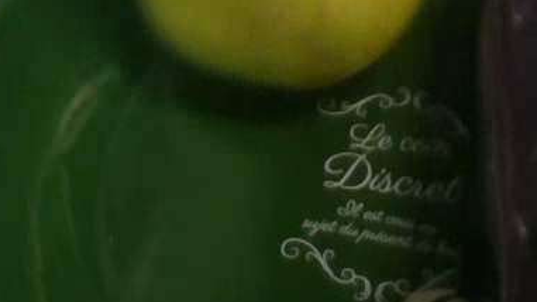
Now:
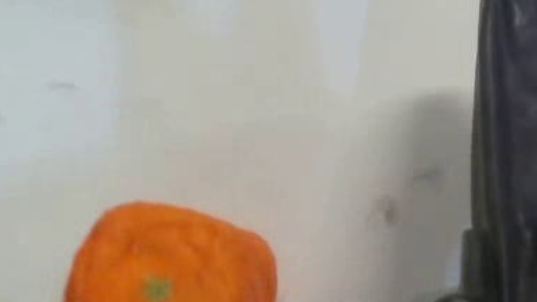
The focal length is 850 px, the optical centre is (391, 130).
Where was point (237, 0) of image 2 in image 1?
out of view
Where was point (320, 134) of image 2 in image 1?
out of view
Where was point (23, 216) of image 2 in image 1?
out of view
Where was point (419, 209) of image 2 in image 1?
out of view
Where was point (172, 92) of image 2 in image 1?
out of view
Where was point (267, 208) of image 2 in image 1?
out of view
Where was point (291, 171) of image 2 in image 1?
out of view
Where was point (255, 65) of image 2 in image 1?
out of view
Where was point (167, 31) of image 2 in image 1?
out of view
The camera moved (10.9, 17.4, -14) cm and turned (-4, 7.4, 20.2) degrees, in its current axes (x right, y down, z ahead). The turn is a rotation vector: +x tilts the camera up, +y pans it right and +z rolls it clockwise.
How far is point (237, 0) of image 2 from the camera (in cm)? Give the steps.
Match in image 1: out of view, so can't triangulate
Depth ≈ 33.9 cm
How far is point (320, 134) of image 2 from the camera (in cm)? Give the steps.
Match in image 1: out of view, so can't triangulate
Depth ≈ 31.8 cm
